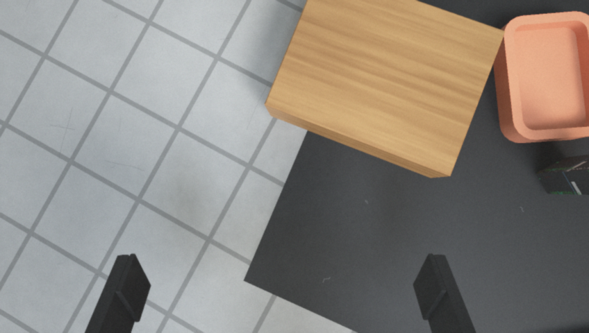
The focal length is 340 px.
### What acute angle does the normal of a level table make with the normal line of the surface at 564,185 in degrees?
90

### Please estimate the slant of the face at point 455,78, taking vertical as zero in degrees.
90

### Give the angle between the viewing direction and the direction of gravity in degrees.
5

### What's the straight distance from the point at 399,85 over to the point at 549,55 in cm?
10.2

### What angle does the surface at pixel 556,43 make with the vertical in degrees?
90

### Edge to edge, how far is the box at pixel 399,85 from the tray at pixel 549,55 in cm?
0.9

